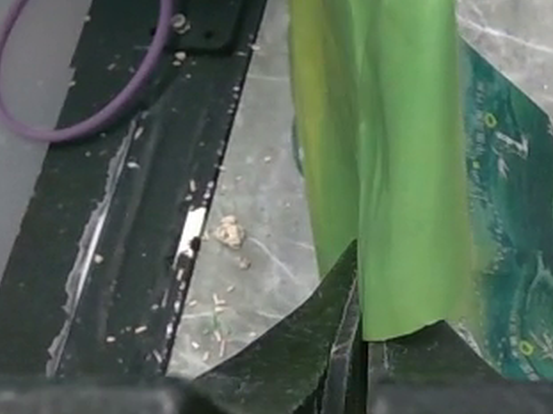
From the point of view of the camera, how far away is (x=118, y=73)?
1.565 feet

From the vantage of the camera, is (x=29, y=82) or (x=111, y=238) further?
(x=29, y=82)

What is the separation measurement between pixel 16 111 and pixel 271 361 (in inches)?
17.73

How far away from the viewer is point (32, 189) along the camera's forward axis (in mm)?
468

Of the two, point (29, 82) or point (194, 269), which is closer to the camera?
point (194, 269)

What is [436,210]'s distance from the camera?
3.90 inches

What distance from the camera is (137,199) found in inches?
17.38

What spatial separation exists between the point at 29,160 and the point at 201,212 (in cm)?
12.8

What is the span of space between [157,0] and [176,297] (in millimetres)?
206

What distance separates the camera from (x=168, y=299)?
41.4 cm

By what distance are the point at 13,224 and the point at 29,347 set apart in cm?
8.0

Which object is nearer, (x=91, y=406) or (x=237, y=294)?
(x=91, y=406)

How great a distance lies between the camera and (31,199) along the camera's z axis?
466 millimetres

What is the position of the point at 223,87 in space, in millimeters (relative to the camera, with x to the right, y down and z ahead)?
(-32, -75, 451)

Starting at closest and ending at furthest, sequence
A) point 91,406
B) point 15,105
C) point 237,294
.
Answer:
point 91,406, point 237,294, point 15,105

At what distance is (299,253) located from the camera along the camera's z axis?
1.302 ft

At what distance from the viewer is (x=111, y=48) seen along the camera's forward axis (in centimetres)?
48.6

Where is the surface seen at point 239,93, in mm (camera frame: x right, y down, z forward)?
(-22, -72, 448)

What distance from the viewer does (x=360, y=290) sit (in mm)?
111

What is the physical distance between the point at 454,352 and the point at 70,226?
1.279ft

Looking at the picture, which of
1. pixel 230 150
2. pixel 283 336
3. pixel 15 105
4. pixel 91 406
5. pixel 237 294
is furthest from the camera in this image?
pixel 15 105

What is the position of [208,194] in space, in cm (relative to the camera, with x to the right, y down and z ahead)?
(-3.9, -0.8, 42.9)

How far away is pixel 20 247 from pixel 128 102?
0.358 feet
